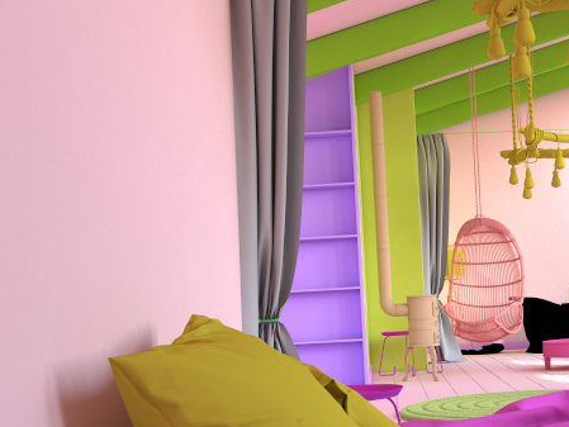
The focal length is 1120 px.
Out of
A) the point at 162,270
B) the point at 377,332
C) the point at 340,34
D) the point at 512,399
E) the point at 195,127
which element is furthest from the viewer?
the point at 377,332

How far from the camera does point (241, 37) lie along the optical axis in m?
5.70

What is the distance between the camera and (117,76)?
309 centimetres

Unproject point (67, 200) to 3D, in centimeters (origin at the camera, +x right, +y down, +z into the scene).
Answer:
(-47, -3, 251)

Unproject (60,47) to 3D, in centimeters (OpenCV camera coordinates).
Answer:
(-49, -36, 255)

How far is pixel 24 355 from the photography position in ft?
7.00

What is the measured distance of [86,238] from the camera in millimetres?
2649

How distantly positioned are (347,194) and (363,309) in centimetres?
109

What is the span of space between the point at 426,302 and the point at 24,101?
8687 mm

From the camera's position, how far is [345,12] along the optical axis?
892cm

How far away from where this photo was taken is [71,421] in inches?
94.8

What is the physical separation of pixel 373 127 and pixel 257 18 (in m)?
5.34

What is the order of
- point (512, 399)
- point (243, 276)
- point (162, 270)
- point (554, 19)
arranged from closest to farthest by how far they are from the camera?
point (162, 270), point (243, 276), point (512, 399), point (554, 19)

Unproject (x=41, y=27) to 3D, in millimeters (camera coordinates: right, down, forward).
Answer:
(-504, -384, 2414)

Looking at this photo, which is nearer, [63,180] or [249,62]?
[63,180]

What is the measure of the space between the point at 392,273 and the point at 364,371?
2.19 metres

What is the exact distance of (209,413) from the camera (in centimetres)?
233

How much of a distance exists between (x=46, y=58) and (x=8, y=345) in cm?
68

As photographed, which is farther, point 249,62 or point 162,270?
point 249,62

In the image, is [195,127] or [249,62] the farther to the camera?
[249,62]

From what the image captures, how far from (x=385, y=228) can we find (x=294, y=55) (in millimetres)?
5296

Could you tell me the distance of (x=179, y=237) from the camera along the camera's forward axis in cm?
387

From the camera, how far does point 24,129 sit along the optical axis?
2245 mm
